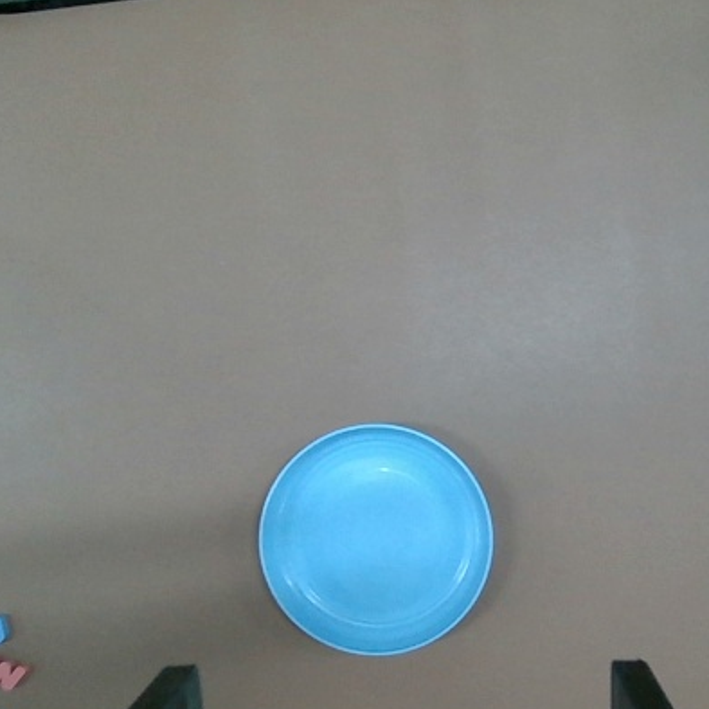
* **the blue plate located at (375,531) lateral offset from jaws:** 54 mm left
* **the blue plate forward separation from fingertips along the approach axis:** 436 mm
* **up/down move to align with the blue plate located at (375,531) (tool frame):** 90 mm down
